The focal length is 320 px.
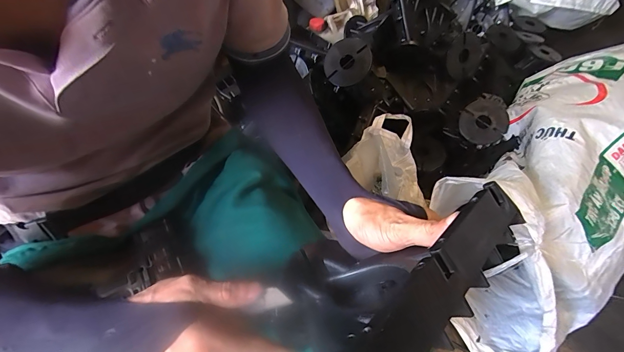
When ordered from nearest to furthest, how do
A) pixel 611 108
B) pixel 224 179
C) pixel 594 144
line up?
pixel 224 179 < pixel 594 144 < pixel 611 108

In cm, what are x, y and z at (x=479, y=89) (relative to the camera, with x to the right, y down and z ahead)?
(53.0, -27.5, 101.2)

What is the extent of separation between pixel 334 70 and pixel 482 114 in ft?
1.407

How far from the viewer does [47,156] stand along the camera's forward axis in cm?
30.2

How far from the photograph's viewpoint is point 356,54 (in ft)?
2.519

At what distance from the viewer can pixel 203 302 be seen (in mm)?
260

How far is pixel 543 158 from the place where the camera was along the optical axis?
2.120ft

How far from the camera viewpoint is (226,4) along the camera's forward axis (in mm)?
296

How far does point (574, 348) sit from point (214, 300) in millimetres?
848

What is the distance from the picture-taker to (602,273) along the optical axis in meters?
0.585

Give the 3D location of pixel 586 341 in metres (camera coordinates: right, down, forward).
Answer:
(0.625, 0.377, 0.727)

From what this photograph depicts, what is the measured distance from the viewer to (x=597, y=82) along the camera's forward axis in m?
0.775

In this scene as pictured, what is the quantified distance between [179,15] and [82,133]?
147 mm

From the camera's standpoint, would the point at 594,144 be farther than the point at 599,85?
No

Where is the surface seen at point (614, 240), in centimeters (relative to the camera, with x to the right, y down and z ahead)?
(54.1, 11.6, 57.3)

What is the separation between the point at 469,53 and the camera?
87.0cm

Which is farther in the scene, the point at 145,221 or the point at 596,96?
the point at 596,96

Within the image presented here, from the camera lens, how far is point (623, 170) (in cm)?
64.8

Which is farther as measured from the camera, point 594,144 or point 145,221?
point 594,144

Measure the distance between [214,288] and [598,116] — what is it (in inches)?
33.77

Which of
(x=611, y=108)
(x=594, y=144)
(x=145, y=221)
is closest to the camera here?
(x=145, y=221)

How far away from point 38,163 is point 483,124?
92.9 cm

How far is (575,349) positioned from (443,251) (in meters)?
0.791
